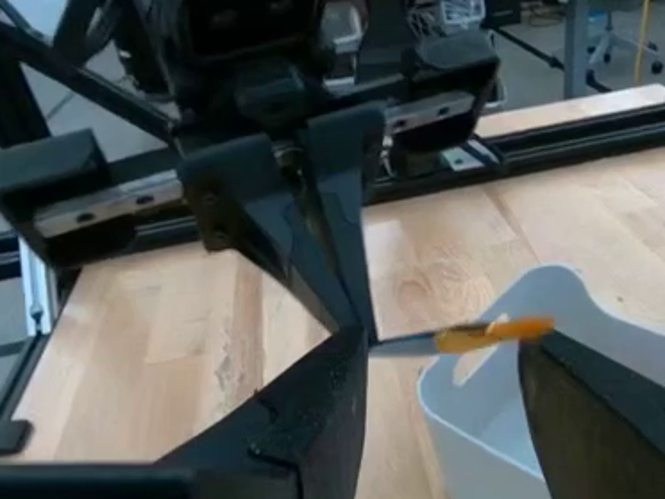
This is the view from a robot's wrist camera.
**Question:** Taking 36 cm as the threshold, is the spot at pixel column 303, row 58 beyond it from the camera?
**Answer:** no

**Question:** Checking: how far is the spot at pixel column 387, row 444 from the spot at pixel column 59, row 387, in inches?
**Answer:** 10.2 in

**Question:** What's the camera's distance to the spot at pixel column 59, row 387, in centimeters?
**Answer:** 45.5 cm

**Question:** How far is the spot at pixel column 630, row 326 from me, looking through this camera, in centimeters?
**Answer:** 31.6 cm

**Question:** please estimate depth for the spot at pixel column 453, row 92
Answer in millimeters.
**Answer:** 226 mm

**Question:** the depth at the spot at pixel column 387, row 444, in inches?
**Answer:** 13.8 in

